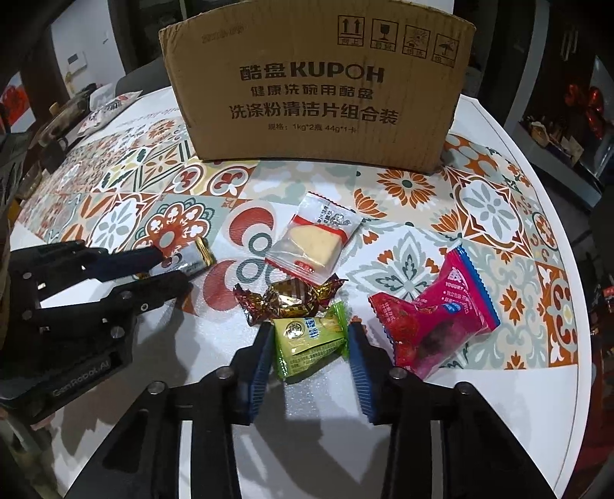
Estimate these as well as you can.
Judging by eye, the spot at pixel 505,341 is 116 mm from the camera.
The picture puts the spot at pixel 426,122 at a depth of 145 mm.
The camera sees the spot at pixel 416,250 at a depth of 154 mm.
Measured point to point, the spot at pixel 195,406 and the spot at pixel 271,133 are 198 mm apart.
Compared with the spot at pixel 195,406, the spot at pixel 271,133 is farther from the lens by 121 mm.
From the viewpoint of this photo, the spot at pixel 385,447 is 94 mm away.
The spot at pixel 321,138 appears at a camera distance of 179 mm.
